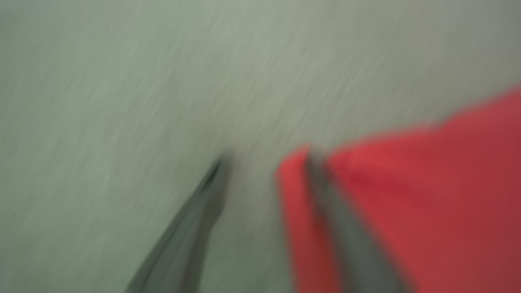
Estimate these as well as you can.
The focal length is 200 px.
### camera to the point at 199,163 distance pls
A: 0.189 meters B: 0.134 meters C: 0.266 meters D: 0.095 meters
D

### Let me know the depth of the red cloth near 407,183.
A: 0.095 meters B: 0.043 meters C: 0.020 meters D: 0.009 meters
A

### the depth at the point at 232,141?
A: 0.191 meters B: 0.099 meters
B

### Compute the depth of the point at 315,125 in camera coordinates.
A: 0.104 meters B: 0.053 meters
A

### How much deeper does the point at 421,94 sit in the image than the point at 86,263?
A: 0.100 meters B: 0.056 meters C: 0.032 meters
C

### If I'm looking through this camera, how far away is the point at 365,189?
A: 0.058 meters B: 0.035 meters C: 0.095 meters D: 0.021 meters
C

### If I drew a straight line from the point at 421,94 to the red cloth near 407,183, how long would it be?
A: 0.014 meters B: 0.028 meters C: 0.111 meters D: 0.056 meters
D

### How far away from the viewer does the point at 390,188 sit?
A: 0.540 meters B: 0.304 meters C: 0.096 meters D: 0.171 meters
C

